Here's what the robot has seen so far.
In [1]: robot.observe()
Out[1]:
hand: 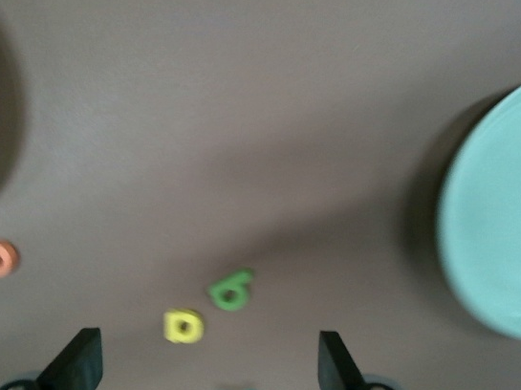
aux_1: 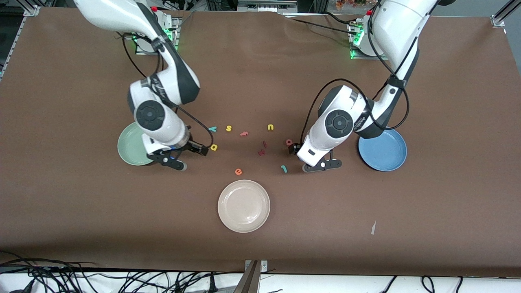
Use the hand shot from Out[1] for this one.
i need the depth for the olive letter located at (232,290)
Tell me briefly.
Close to 281 millimetres.
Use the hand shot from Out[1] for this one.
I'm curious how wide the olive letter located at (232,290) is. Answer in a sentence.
My estimate is 31 millimetres.
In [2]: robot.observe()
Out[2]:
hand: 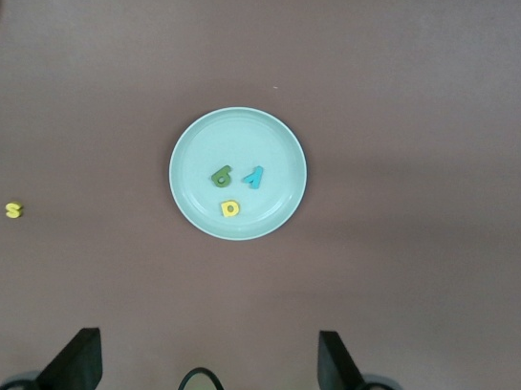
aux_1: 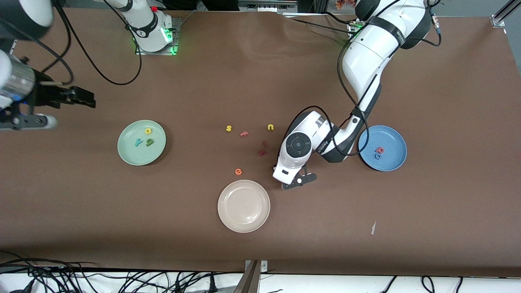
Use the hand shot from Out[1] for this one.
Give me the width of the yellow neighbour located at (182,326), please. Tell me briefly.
Looks like 32 millimetres.
